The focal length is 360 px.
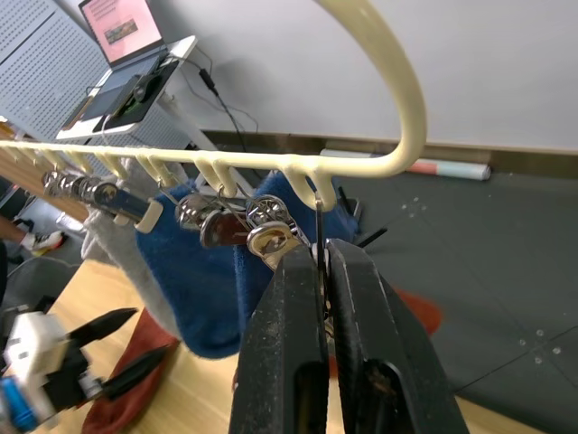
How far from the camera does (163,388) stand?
16.25 inches

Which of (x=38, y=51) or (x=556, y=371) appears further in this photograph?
(x=38, y=51)

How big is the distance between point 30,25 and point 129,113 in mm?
846

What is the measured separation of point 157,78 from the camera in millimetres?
1046

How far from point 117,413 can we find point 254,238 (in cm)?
41.3

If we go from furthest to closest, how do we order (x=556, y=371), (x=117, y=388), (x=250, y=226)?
1. (x=556, y=371)
2. (x=117, y=388)
3. (x=250, y=226)

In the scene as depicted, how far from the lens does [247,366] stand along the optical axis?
6.2 cm

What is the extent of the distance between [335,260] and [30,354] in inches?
12.93

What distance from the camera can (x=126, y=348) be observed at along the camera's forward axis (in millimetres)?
457

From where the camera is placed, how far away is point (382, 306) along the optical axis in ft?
0.226

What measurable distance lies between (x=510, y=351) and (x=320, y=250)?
3.177 feet

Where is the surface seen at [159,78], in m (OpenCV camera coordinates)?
(-0.391, -0.410, 1.049)

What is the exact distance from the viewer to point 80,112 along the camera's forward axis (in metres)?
1.319

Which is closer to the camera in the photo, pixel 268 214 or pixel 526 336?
pixel 268 214

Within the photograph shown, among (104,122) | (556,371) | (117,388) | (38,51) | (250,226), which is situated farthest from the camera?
(38,51)

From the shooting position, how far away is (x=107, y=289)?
57.2cm

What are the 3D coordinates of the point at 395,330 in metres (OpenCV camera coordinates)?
(0.019, 0.021, 0.064)

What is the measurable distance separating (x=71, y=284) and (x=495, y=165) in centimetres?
113.6

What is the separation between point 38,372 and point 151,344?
5.88 inches

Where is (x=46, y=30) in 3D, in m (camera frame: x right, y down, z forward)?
(-1.020, -0.776, 1.459)

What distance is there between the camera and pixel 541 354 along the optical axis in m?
0.819

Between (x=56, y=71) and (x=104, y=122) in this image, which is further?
(x=56, y=71)

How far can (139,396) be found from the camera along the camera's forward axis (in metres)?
0.403
